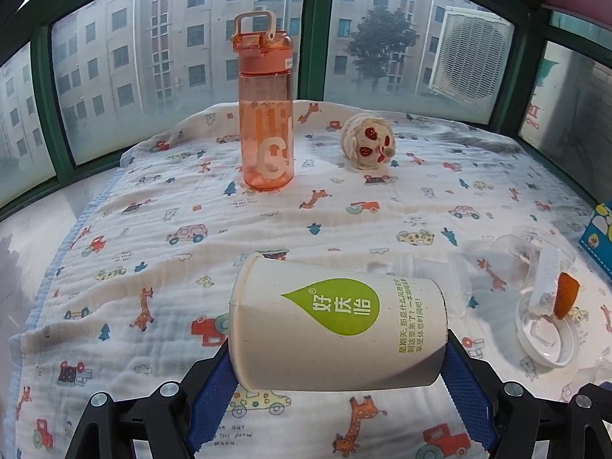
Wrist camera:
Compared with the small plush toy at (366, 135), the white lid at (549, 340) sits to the right in the photo.
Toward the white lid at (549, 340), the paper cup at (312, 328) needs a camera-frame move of 22.6 centimetres right, 6.0 centimetres down and 12.2 centimetres forward.
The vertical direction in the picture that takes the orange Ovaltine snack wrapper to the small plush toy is up.
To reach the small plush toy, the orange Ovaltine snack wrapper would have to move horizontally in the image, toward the left.
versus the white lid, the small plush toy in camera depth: farther
